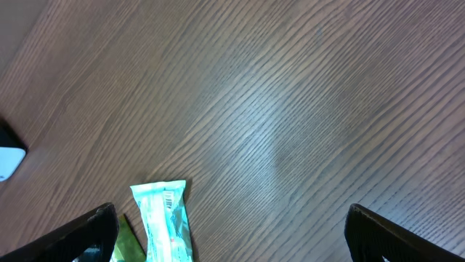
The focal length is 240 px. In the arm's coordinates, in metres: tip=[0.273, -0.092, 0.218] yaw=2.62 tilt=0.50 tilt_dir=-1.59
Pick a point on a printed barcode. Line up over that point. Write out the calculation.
Printed barcode: at (168, 193)
Going straight down, the gripper lands at: (274, 157)
Gap right in the image ~ -0.144 m
Gap up in the image ~ -0.053 m
Image right, in the arm's axes = (cos(yaw), sin(yaw)) = (cos(2.62), sin(2.62)) = (-0.867, 0.498)
Image up, in the arm's axes = (-sin(yaw), cos(yaw)) = (-0.498, -0.867)
Move = gap right * image right + gap up * image up = -0.144 * (-0.867, 0.498) + (-0.053) * (-0.498, -0.867) = (0.151, -0.026) m
Goal = tip + move = (0.273, -0.092) + (0.151, -0.026) = (0.424, -0.118) m
Distance to move = sqrt(0.151**2 + (-0.026)**2) = 0.153 m
Lined up before moving (within 0.02 m)? 0.153 >= 0.02, so no
